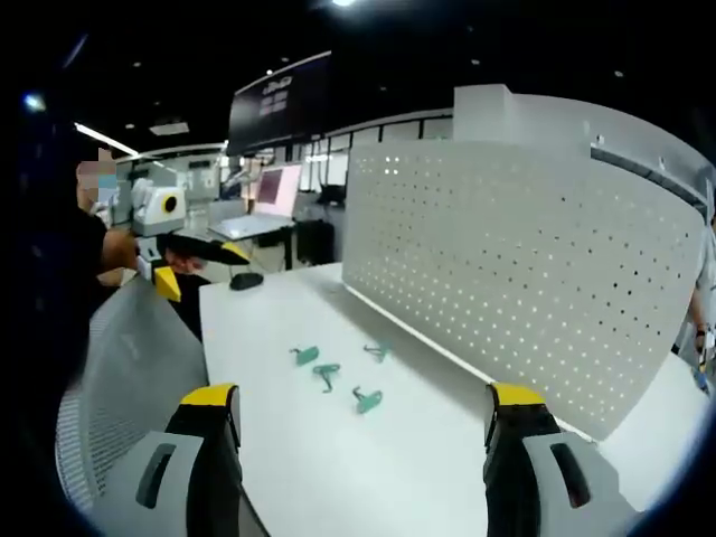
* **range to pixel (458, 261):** 360 millimeters
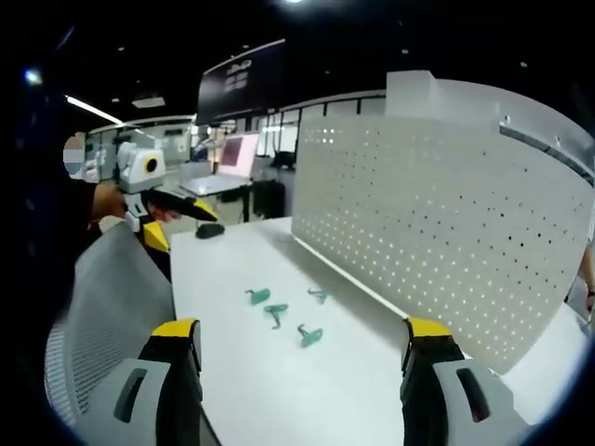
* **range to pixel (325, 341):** 286 millimeters
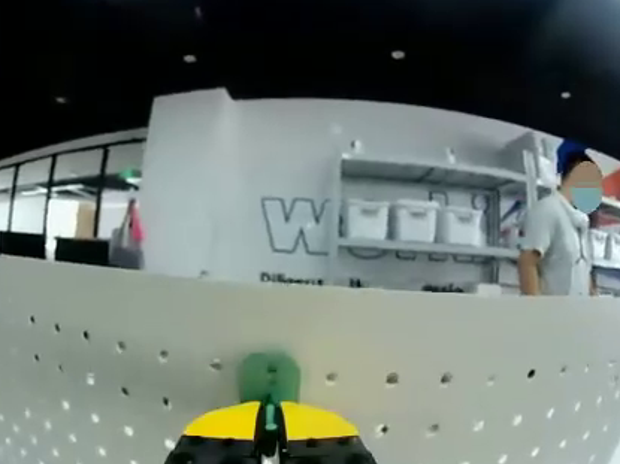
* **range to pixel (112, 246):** 2259 millimeters
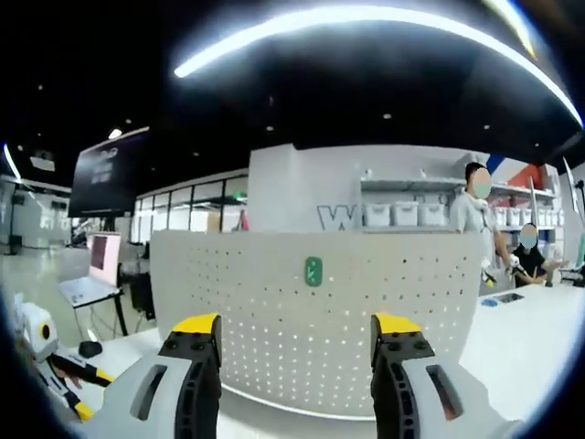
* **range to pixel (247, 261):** 310 millimeters
